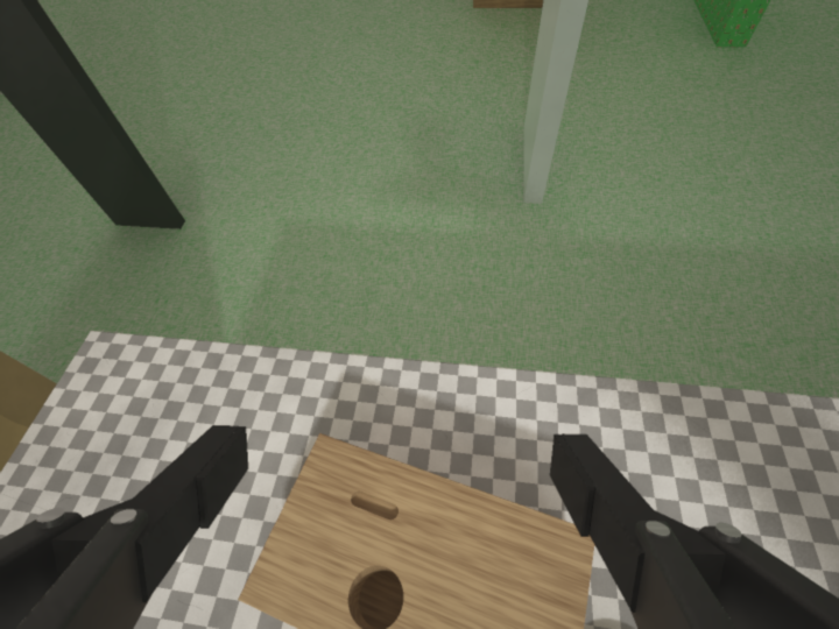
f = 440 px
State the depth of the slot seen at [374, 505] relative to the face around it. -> around 0.2 inches
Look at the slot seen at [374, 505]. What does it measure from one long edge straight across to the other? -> around 0.3 inches
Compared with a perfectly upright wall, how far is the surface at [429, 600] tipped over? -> around 90 degrees
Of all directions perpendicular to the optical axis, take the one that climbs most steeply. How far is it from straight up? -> around 56 degrees
